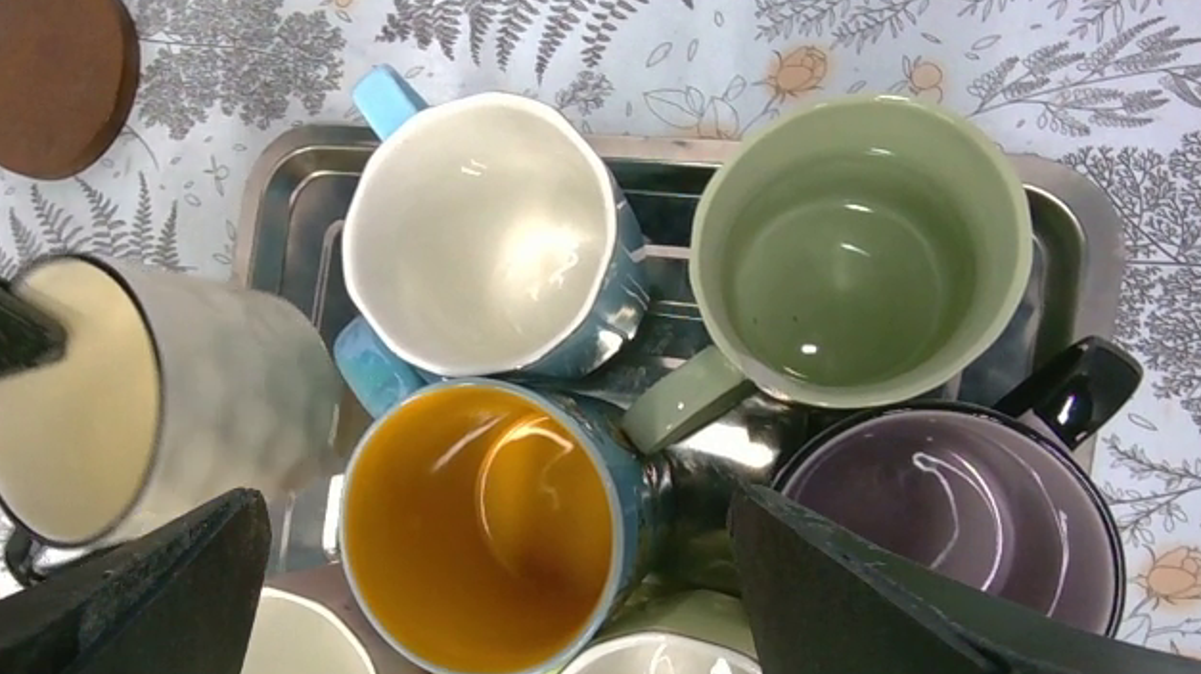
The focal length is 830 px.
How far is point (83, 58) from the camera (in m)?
0.419
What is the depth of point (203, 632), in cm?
11.9
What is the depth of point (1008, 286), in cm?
21.4
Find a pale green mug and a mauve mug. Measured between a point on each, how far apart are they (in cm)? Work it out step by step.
Pale green mug: at (862, 209), depth ≈ 30.0 cm
Mauve mug: at (952, 481), depth ≈ 28.3 cm
Offset across the image ≈ 10.0 cm
Depth offset = 30.0 − 28.3 = 1.7 cm
Total distance = √(offset across the image² + depth offset²) = √(10.0² + 1.7²) = 10.1 cm
